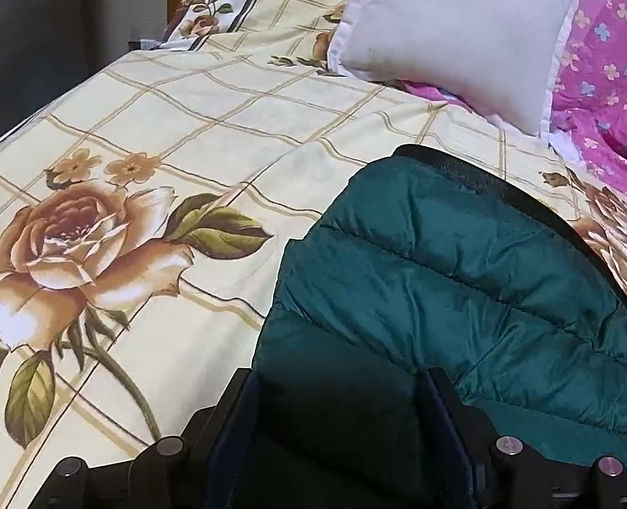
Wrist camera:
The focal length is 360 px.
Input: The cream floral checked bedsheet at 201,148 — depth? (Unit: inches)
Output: It's about 12.7 in away.
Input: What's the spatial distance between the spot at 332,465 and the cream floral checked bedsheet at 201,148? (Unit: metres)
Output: I'd say 0.305 m.
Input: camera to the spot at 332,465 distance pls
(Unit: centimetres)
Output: Around 9.1 cm.
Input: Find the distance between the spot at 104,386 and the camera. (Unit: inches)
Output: Around 6.5 in.
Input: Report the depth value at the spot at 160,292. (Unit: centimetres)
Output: Somewhere near 21.1 cm.
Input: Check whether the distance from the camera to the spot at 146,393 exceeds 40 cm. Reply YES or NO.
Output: NO.
